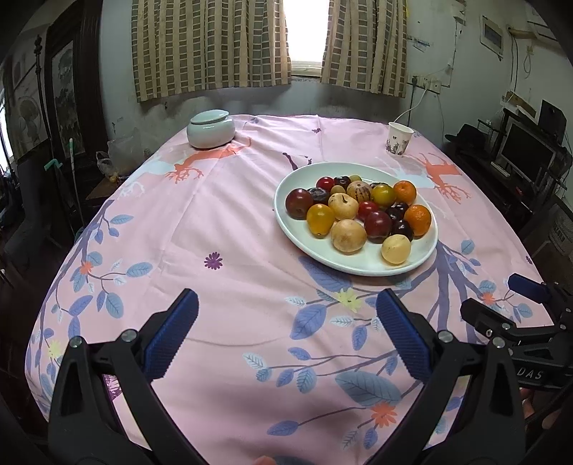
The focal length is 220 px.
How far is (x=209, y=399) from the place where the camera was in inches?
5.72

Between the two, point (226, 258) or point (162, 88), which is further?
point (162, 88)

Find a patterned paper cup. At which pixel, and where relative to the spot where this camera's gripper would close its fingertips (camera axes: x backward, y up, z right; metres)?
[399, 138], offset (-0.349, 0.261, 0.291)

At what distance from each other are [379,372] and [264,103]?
126.6 cm

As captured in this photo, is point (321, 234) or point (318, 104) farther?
point (318, 104)

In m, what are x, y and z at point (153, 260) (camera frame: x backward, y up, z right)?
(-0.263, -0.047, -0.185)

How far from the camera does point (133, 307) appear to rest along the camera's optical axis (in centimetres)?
20.6

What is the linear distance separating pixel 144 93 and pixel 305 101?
38.07 inches

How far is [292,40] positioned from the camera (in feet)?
2.866

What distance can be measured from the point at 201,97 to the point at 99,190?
2.617 feet

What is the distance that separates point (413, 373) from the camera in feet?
0.202

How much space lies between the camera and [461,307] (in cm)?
12.2

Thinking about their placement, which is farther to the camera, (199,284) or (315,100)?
(315,100)

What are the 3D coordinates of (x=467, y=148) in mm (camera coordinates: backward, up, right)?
(-903, 464, 1068)

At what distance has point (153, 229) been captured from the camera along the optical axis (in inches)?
12.08

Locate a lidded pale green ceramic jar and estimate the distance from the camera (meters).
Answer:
[211, 129], 0.503 meters

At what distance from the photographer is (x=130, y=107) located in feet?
3.353

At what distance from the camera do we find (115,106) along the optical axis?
3.261 ft

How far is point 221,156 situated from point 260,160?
100mm
